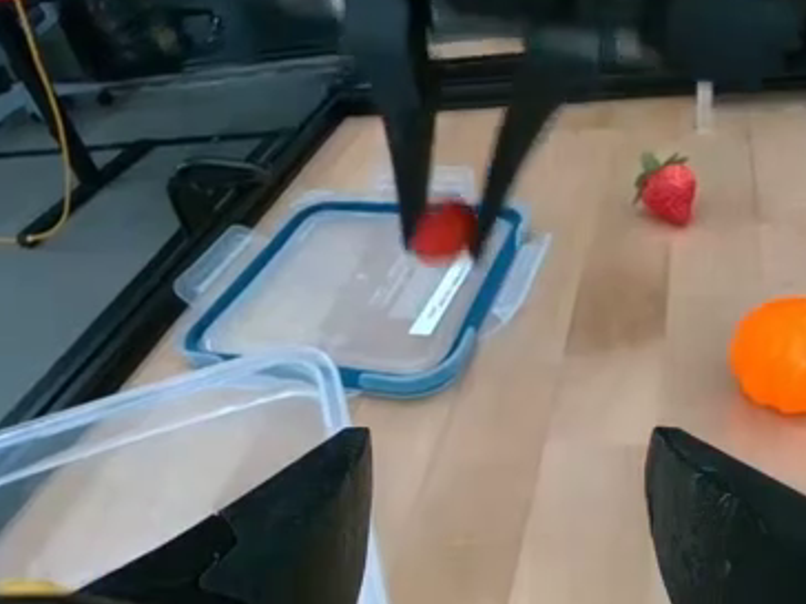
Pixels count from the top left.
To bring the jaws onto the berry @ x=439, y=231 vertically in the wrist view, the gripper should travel 0.003 m up.
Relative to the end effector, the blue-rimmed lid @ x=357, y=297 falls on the left.
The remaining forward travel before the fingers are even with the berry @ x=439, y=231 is 0.158 m.
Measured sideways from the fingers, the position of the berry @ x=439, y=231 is 0.014 m left.
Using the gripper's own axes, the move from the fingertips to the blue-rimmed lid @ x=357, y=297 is 0.064 m left, 0.065 m down and 0.300 m forward.
